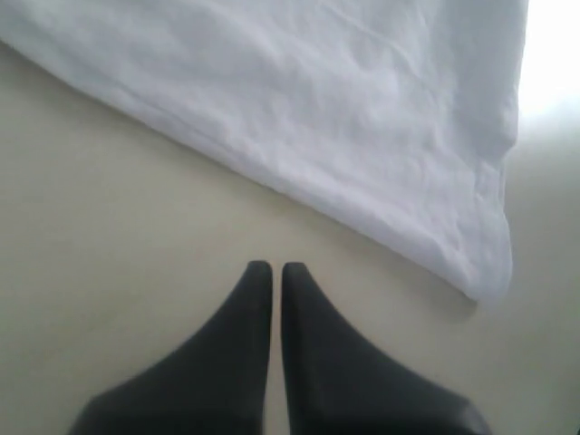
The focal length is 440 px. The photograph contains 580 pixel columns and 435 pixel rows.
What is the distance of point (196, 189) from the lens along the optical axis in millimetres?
150

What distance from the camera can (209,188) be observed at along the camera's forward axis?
0.503ft

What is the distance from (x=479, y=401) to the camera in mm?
231

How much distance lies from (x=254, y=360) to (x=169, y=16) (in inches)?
4.68

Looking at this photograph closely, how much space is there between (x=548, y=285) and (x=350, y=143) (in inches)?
7.64

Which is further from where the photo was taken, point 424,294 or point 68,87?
point 424,294

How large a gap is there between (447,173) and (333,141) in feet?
0.277

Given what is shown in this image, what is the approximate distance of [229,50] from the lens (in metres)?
0.160

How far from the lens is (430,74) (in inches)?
9.36

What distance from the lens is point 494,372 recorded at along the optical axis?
0.800 ft

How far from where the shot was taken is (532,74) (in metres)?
0.314

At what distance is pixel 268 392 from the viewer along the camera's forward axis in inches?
6.01

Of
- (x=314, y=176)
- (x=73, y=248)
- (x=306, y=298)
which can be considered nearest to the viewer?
(x=306, y=298)

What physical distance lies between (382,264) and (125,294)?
0.116 meters

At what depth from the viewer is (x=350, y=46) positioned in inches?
7.89

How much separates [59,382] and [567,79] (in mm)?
391

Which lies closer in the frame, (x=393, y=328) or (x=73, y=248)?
(x=73, y=248)

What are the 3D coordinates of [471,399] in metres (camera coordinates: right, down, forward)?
(0.093, 0.102, 0.227)

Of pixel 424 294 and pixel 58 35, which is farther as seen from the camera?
pixel 424 294

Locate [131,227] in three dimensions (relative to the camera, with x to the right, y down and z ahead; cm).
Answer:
(-4.7, 0.9, 13.4)

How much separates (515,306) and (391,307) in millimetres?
110

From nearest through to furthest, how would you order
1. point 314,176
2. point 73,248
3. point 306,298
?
1. point 306,298
2. point 73,248
3. point 314,176

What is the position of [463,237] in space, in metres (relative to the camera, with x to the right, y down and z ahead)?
(0.094, 0.022, 0.242)
